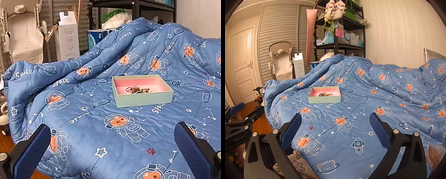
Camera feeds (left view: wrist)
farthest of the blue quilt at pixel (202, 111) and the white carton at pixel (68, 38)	white carton
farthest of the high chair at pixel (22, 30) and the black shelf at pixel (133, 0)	high chair
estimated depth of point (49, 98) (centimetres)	51.0
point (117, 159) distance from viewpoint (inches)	12.2
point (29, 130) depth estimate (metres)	0.439
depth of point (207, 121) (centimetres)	41.4
